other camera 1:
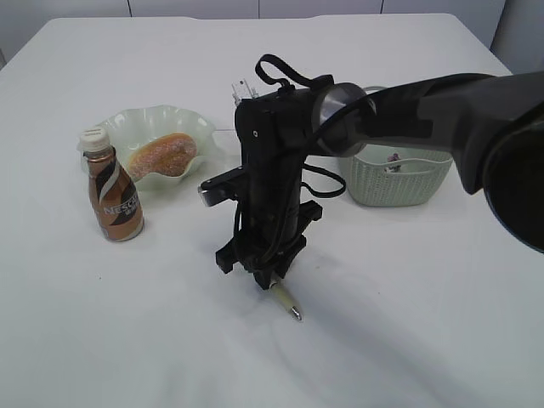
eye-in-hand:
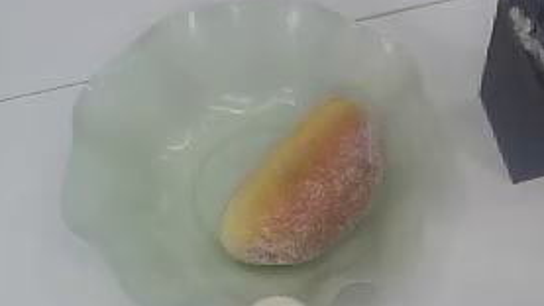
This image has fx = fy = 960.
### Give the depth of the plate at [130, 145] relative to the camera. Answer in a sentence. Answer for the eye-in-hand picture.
The distance from the camera to the plate at [130, 145] is 0.581 meters.

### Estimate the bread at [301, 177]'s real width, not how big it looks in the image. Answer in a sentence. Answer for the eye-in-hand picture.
The bread at [301, 177] measures 0.063 meters across.

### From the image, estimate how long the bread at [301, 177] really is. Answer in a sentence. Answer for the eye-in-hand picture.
The longest side of the bread at [301, 177] is approximately 0.111 meters.

